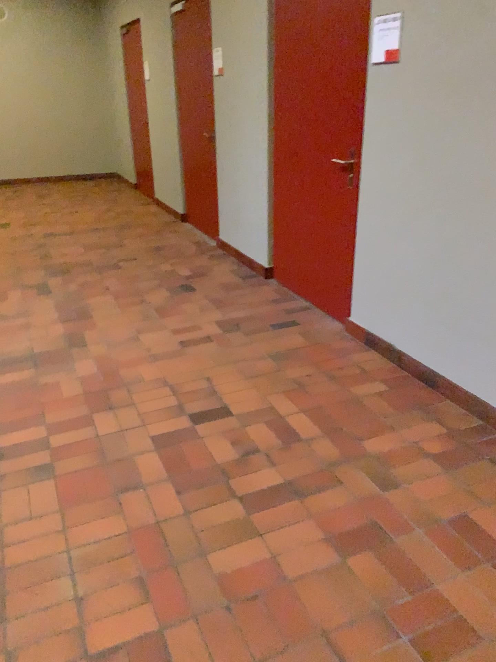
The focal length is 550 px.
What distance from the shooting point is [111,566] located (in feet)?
5.71

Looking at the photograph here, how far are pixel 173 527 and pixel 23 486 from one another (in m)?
0.64

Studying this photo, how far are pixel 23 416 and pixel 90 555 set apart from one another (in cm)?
99

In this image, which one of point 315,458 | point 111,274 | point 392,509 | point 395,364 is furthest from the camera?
point 111,274

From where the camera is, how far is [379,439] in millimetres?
2355

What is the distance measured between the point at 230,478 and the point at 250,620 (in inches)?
24.6

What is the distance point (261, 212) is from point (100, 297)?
139 centimetres

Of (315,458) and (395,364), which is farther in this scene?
(395,364)

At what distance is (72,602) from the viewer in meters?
1.62

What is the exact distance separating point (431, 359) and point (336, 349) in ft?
1.95

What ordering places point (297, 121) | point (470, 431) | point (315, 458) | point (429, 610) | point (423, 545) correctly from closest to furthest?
point (429, 610) < point (423, 545) < point (315, 458) < point (470, 431) < point (297, 121)

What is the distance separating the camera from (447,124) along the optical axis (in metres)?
2.38

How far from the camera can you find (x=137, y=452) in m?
2.29

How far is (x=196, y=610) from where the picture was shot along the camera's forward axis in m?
1.60

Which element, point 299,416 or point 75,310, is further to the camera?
point 75,310

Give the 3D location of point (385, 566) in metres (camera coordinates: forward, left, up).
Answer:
(1.73, -0.44, -0.76)

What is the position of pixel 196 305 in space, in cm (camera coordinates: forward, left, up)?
(385, 35, 13)

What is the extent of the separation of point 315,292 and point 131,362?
1.39m

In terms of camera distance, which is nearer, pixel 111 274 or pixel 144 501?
pixel 144 501

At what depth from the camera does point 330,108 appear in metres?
3.22

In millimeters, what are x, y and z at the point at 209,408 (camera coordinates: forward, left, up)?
(2613, 179, -403)

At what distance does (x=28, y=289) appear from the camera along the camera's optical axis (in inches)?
165

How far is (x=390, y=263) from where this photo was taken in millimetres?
2924
